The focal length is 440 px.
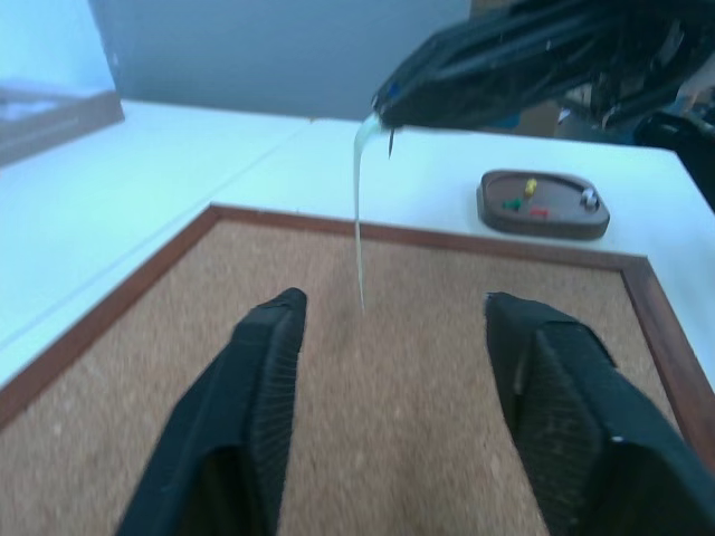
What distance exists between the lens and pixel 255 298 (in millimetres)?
239

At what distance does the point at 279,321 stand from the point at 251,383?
1.7cm

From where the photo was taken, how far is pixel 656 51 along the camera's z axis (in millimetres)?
126

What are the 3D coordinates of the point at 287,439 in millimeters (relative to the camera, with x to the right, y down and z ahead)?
(-13, 30, 78)

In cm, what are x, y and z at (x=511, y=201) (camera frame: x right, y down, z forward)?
(11.5, -5.3, 32.8)

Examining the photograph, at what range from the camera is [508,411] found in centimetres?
8.6

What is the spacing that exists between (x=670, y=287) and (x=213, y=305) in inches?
10.40

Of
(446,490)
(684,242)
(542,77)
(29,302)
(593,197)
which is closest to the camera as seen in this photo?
(542,77)

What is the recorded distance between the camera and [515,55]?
12.1cm

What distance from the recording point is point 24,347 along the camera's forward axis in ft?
0.727

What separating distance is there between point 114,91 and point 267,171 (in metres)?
0.300

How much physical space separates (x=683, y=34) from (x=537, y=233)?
0.191 metres

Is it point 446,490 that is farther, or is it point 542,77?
point 446,490

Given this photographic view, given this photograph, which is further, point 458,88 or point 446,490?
point 446,490

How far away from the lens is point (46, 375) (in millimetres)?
192

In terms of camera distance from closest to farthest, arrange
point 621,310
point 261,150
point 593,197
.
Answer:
point 621,310 < point 593,197 < point 261,150

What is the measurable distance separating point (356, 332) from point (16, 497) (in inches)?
5.65

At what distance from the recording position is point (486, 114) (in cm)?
13.1

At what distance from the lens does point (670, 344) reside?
0.681 feet

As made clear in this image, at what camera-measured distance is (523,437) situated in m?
0.080

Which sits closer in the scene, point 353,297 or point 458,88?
point 458,88

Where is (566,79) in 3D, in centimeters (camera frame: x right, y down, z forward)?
(6.1, -5.7, 12.7)

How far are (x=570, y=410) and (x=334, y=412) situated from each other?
0.416 ft
